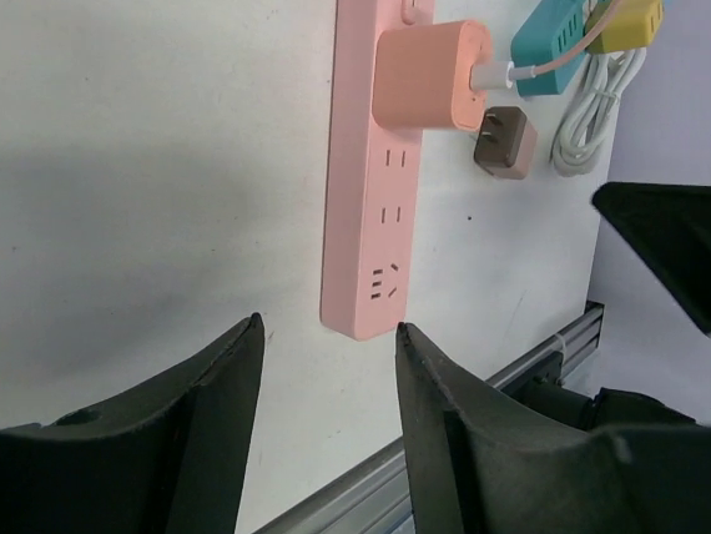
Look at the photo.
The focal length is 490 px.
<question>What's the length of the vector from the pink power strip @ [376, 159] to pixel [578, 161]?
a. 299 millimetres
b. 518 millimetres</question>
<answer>a. 299 millimetres</answer>
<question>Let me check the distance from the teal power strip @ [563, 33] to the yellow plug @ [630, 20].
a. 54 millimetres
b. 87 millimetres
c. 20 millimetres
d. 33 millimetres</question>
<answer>a. 54 millimetres</answer>
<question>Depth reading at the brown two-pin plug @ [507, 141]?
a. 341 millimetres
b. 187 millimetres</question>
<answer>a. 341 millimetres</answer>
